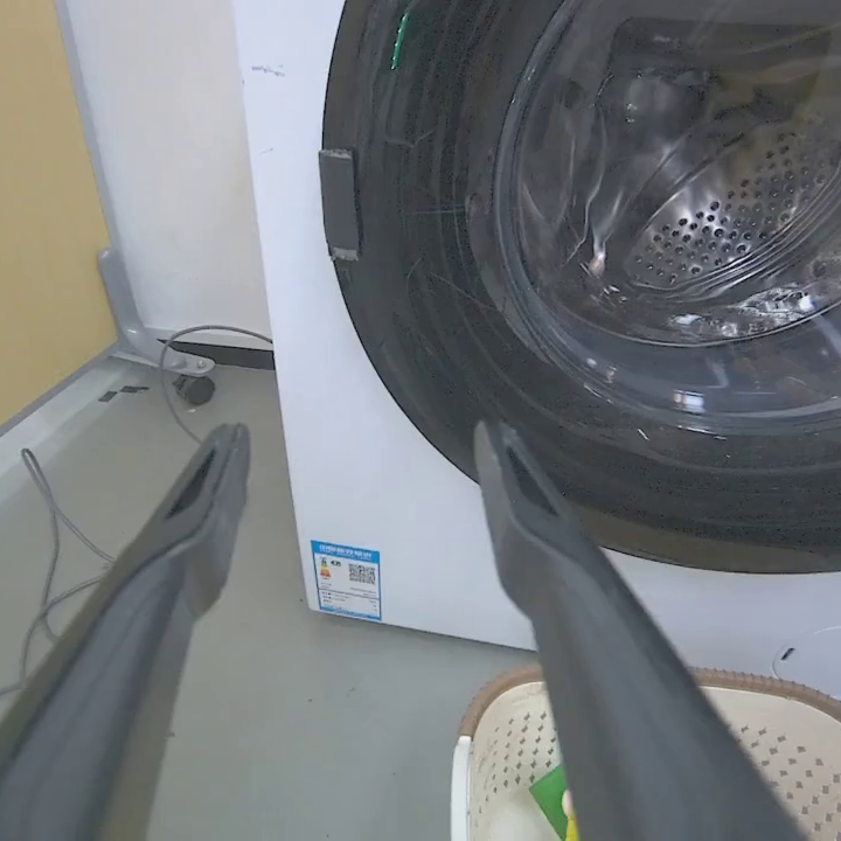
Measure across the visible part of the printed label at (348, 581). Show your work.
Physical span ≈ 6.9 cm
Edges: (315, 581), (380, 581)
Span in the image = 380 − 315 = 65 px
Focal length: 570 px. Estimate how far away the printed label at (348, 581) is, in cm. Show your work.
Distance from the camera = focal length × physical span ÷ span in the image = 570 × 6.9 ÷ 65 = 60.5 cm
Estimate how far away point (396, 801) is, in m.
0.494
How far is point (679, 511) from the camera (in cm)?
39.0
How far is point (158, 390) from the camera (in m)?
1.085
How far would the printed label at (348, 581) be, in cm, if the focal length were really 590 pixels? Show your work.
Distance from the camera = focal length × physical span ÷ span in the image = 590 × 6.9 ÷ 65 = 62.6 cm
